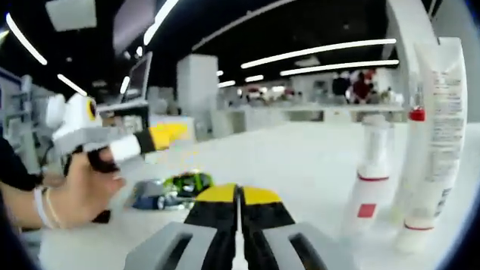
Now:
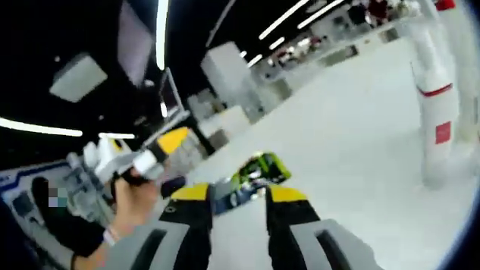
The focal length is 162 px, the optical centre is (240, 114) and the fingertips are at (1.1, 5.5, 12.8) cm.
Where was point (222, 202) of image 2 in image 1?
[149, 200]
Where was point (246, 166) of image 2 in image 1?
[180, 177]
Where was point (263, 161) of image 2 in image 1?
[198, 180]
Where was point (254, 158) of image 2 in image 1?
[190, 173]
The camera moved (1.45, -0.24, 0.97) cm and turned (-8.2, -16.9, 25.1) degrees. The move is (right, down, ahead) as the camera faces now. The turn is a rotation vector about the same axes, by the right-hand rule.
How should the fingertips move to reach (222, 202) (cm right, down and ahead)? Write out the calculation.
In image 1: (149, 200)
Lens distortion: too large to triangulate
Estimated depth ≈ 23.6 cm
Right of the camera ≈ -2.9 cm
Down from the camera ≈ 14.4 cm
Offset = (right, down, depth) - fingertips = (-2.9, 14.4, 23.6) - (1.1, 5.5, 12.8) = (-4.0, 8.9, 10.8) cm
If I closed now, would that point be between the fingertips? no
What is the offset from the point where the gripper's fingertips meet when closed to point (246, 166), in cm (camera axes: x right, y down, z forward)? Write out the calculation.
In image 1: (180, 177)
Lens distortion: too large to triangulate
Estimated depth ≈ 30.7 cm
Right of the camera ≈ 1.1 cm
Down from the camera ≈ 10.2 cm
Offset = (right, down, depth) - fingertips = (1.1, 10.2, 30.7) - (1.1, 5.5, 12.8) = (0.0, 4.7, 17.9) cm
If I closed now, would that point be between the fingertips? no
